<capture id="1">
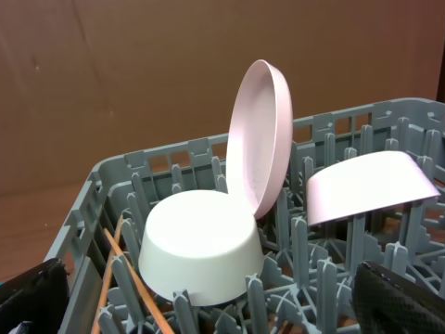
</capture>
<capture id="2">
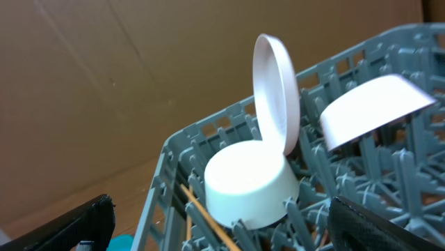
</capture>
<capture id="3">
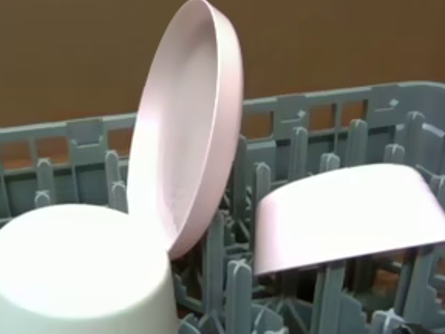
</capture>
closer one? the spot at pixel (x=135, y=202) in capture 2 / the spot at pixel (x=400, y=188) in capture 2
Depth-wise, of the spot at pixel (x=135, y=202) in capture 2 and the spot at pixel (x=400, y=188) in capture 2, the nearer is the spot at pixel (x=400, y=188) in capture 2.
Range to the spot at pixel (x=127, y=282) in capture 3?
By my estimate, the spot at pixel (x=127, y=282) in capture 3 is 0.245 metres from the camera.
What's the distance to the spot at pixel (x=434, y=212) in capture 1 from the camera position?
The z-distance from the camera to the spot at pixel (x=434, y=212) in capture 1 is 0.359 metres.
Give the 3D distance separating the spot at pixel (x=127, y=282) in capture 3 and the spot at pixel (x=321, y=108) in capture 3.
The vector from the spot at pixel (x=127, y=282) in capture 3 to the spot at pixel (x=321, y=108) in capture 3 has a length of 0.307 metres.
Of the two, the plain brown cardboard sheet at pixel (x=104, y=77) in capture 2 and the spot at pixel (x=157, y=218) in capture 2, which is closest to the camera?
The plain brown cardboard sheet at pixel (x=104, y=77) in capture 2 and the spot at pixel (x=157, y=218) in capture 2 differ in depth, and the closer of them is the spot at pixel (x=157, y=218) in capture 2.
